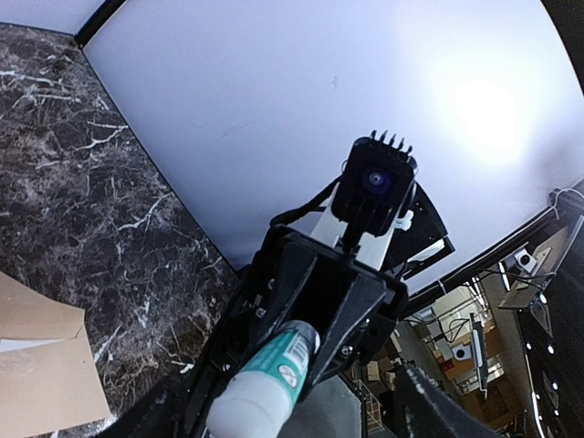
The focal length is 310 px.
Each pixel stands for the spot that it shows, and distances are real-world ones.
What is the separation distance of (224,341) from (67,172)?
14.33 inches

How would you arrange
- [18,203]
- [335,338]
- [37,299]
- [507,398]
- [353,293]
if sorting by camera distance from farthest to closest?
[507,398] → [18,203] → [37,299] → [353,293] → [335,338]

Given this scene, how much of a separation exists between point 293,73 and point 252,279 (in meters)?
0.501

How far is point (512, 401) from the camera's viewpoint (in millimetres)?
3810

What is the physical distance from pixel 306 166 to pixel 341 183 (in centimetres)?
47.9

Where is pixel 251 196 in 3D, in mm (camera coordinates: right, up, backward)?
(-71, 51, -674)

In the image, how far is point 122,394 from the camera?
0.286 metres

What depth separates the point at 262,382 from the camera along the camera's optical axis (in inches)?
3.34

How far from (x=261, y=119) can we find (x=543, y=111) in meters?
0.640

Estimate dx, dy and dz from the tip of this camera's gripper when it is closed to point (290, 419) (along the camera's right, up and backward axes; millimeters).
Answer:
(9, -321, -417)

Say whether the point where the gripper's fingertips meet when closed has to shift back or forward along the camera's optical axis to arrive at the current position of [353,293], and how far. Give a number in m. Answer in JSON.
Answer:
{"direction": "forward", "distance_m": 0.066}

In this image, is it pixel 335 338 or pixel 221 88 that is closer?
pixel 335 338

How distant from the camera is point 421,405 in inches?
2.80

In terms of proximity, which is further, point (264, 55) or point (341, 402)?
point (341, 402)

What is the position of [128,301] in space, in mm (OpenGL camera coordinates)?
(-209, -109, -375)

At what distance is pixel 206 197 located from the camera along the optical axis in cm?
68.6

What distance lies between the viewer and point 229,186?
67.3 centimetres

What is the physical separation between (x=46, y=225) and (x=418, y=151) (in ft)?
2.143

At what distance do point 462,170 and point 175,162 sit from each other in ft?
2.066

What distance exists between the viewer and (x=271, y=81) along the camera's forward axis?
0.596m

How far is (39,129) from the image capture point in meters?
0.362

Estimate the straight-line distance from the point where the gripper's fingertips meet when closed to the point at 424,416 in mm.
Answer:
43

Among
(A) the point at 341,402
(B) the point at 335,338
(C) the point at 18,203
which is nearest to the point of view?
(B) the point at 335,338

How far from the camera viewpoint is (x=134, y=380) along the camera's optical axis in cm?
31.4

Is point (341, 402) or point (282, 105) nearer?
point (282, 105)

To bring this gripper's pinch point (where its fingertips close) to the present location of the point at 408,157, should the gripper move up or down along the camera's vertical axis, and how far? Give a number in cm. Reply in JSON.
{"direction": "up", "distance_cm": 8.6}

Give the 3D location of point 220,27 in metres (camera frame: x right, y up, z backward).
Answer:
(-0.136, 0.409, -0.572)
